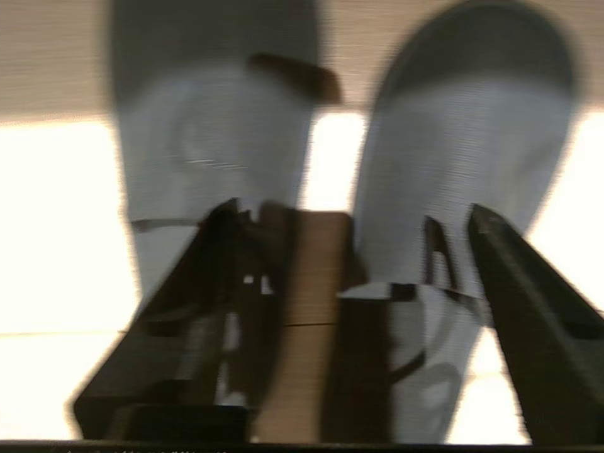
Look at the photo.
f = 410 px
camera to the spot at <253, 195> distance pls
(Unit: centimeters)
Estimated at 20.2 centimetres.
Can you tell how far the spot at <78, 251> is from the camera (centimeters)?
Roughly 23.2 centimetres from the viewpoint.
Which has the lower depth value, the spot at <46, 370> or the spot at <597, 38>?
The nearer one is the spot at <597, 38>.
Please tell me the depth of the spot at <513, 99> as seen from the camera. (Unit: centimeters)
I'd say 19.2 centimetres.
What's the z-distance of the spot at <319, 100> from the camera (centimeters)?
The depth is 21.4 centimetres.
